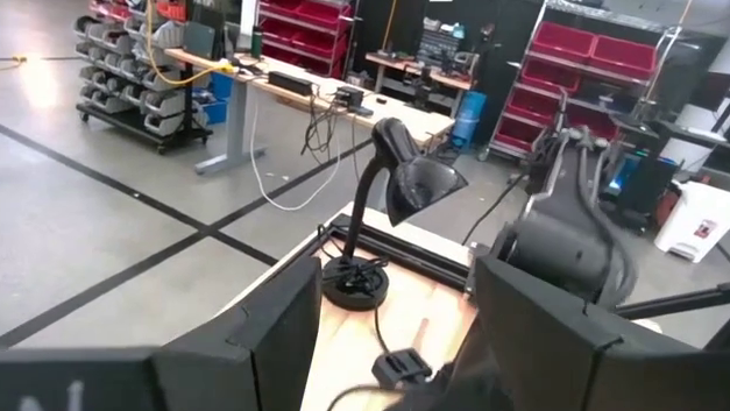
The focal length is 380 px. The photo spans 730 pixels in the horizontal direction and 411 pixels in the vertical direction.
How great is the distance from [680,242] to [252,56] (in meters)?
4.034

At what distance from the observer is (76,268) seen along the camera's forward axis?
1731mm

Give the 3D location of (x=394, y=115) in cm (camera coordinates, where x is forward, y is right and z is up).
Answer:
(226.7, 17.4, 53.7)

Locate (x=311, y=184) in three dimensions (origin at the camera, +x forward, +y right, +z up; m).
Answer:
(3.056, -0.432, 0.168)

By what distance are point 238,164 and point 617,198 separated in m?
3.731

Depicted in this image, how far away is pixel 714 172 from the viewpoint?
12.108 ft

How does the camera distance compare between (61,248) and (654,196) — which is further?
(654,196)

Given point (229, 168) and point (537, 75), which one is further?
point (537, 75)

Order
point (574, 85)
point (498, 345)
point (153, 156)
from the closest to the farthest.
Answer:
point (498, 345)
point (153, 156)
point (574, 85)

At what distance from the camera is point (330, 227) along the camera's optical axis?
844mm

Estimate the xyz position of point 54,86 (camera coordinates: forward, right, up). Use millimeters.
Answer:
(3501, -2889, 1103)

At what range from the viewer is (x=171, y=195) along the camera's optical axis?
96.70 inches

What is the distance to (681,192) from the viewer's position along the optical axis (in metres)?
3.470

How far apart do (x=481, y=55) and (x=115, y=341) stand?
4.423 m

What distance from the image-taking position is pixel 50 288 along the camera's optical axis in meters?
1.608

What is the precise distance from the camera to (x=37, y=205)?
2056mm

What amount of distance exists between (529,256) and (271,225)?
2.281 metres

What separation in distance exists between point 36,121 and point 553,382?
3.854m

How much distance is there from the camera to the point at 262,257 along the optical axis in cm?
211.4

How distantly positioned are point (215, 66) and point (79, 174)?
1.131 meters

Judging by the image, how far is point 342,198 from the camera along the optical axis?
2.975 metres

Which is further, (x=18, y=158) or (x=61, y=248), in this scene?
(x=18, y=158)

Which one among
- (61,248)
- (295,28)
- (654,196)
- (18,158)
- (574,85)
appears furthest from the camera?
(295,28)
